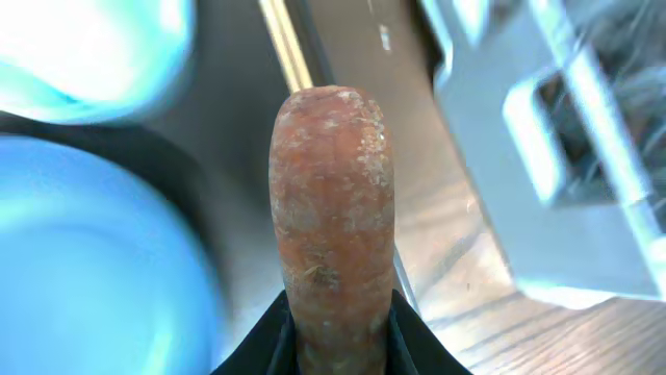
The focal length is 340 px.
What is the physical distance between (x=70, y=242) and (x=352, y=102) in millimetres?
212

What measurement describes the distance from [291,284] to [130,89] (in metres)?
0.16

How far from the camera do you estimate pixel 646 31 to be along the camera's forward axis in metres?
0.24

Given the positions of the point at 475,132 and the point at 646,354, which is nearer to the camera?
the point at 475,132

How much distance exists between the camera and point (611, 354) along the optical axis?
0.24m

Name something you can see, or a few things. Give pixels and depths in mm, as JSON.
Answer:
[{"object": "little carrot", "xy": [333, 208], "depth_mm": 61}]

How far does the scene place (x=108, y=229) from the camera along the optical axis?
0.20 m

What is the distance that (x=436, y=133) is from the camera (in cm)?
23.5

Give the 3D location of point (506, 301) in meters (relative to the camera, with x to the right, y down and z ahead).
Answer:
(0.118, 0.078, 0.232)

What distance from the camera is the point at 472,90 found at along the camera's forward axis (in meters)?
0.20

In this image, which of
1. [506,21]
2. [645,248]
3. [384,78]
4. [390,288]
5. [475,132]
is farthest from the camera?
[384,78]

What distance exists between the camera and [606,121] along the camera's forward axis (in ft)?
0.45

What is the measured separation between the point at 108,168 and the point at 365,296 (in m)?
0.20

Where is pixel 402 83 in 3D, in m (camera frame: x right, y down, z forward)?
(0.046, -0.073, 0.235)

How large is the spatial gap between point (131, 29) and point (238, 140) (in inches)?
3.13

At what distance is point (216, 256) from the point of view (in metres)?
0.21

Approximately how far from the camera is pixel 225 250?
209mm

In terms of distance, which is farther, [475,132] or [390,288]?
[475,132]
